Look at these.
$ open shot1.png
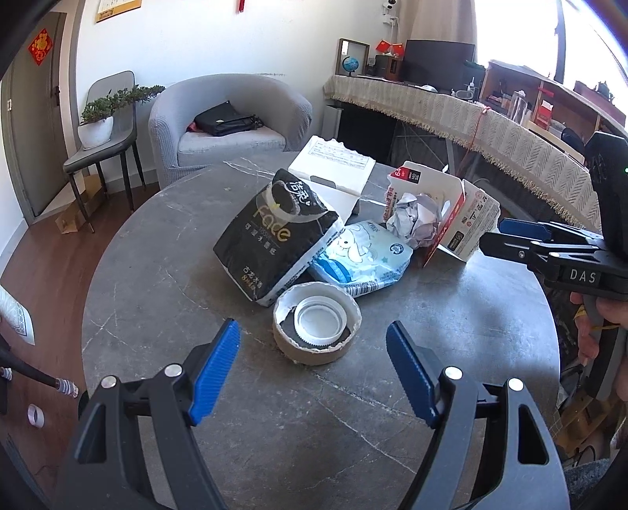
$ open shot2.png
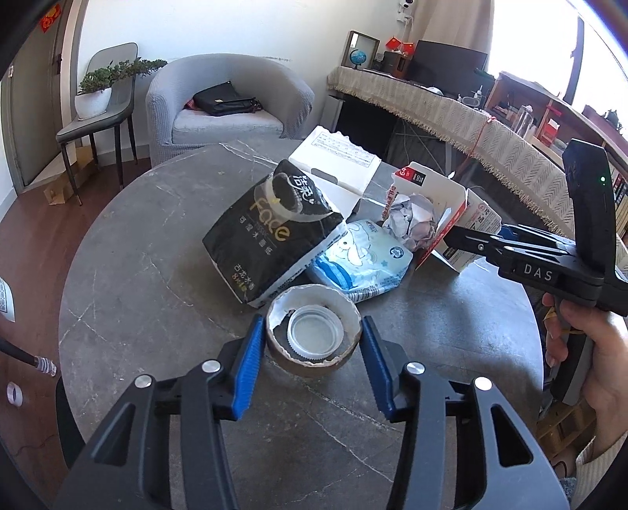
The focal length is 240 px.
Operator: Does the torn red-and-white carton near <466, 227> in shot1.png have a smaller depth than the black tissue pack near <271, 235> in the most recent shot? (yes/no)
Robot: no
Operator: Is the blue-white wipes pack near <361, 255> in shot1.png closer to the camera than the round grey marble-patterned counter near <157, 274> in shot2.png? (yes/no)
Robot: no
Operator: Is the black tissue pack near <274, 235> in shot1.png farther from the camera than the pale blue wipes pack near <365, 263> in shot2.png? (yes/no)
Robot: no
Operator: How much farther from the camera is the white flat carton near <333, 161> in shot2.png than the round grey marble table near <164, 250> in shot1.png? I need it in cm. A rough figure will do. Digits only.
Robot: 3
